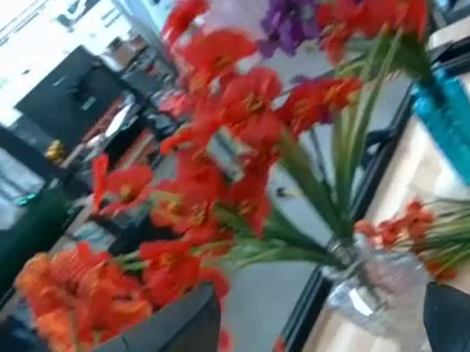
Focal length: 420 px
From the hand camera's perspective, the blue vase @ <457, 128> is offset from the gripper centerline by 7 millimeters up.
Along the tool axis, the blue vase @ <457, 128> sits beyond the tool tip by 337 millimeters.
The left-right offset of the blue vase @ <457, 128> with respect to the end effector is 164 millimeters right.
